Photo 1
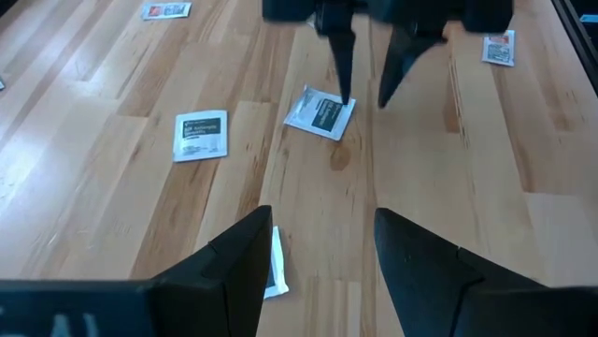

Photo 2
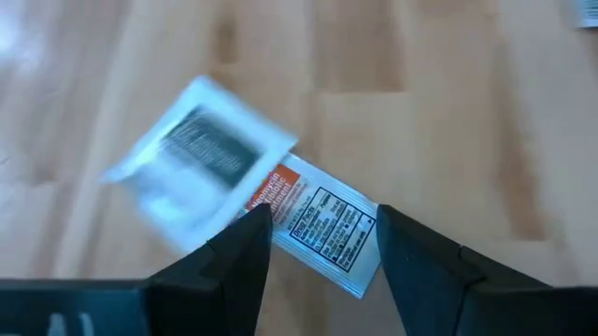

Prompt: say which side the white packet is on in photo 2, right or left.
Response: Left

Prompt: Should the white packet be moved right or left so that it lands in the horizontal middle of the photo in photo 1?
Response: Right

